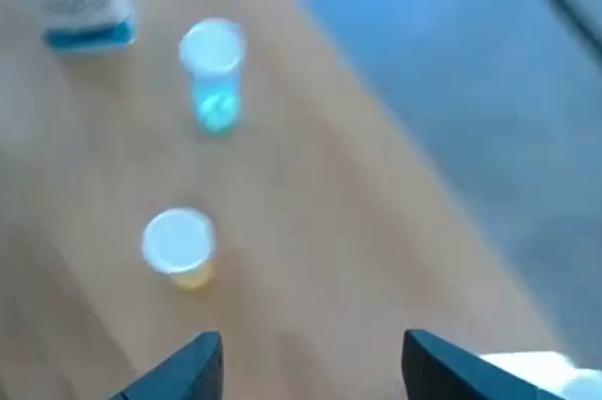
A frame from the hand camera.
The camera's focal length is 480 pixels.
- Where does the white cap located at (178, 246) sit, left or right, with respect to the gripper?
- Left, that's it.
